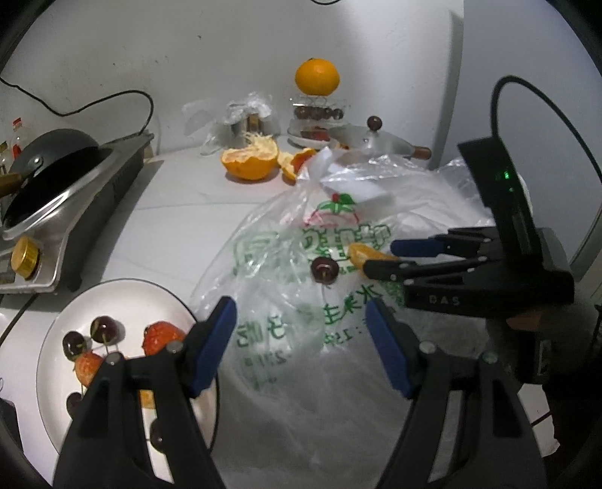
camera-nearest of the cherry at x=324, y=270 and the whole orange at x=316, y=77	The cherry.
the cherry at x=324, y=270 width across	1.1 inches.
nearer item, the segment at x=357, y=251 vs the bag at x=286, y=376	The bag.
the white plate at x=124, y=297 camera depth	6.1 inches.
